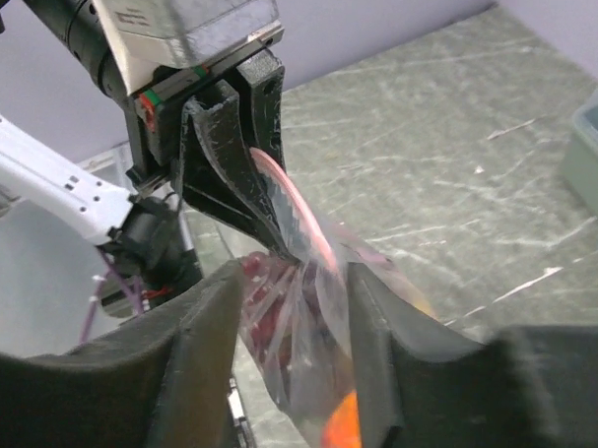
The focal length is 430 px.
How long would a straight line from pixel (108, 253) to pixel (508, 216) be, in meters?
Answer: 0.524
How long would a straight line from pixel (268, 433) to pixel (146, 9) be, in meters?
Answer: 0.478
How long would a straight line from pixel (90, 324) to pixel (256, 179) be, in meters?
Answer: 0.493
